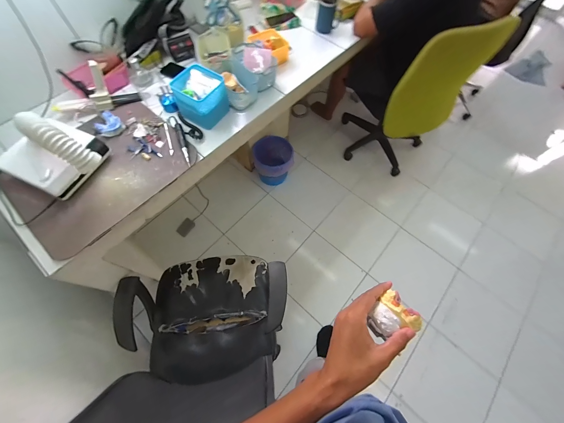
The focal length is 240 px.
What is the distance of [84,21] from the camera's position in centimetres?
79.1

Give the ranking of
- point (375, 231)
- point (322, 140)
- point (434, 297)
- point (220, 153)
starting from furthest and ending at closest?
point (322, 140) > point (375, 231) > point (434, 297) > point (220, 153)

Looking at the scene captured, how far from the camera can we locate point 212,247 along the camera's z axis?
4.729 feet

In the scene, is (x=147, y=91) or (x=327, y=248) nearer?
(x=147, y=91)

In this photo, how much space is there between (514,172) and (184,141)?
2564mm

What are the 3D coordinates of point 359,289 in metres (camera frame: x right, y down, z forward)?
(0.443, 0.445, 1.355)

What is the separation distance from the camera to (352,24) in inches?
42.63

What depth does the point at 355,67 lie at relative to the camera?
1467 mm

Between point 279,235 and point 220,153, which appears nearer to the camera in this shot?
point 220,153

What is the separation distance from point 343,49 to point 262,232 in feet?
3.346

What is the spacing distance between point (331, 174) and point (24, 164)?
60.11 inches

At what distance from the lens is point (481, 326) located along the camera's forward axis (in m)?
1.230

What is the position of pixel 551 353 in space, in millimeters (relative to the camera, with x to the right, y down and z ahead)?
(1576, 833, 1390)

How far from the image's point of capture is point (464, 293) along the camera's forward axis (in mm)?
1283

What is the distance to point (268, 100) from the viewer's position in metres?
0.880

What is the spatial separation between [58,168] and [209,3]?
31.57 inches

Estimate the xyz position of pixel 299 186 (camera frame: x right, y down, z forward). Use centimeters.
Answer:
(12.7, -17.8, 170.8)

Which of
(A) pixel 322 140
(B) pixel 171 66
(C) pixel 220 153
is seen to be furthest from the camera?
(A) pixel 322 140

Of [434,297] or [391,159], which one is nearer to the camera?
[434,297]

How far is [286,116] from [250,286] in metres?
1.170

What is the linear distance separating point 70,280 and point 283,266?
2.008ft

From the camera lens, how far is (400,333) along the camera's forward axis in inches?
12.17

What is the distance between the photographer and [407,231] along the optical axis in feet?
4.857
